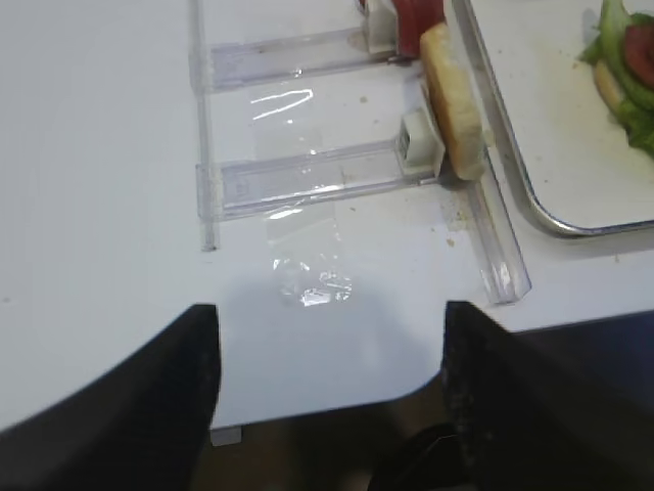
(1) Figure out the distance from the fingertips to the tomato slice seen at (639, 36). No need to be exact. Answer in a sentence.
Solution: Distance from the claw tips to the tomato slice seen at (639, 36) is estimated at 0.30 m.
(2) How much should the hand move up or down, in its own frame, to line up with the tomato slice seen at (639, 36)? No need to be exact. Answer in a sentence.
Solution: In the gripper's own frame, the vertical correction needed to align with the tomato slice seen at (639, 36) is 0.06 m up.
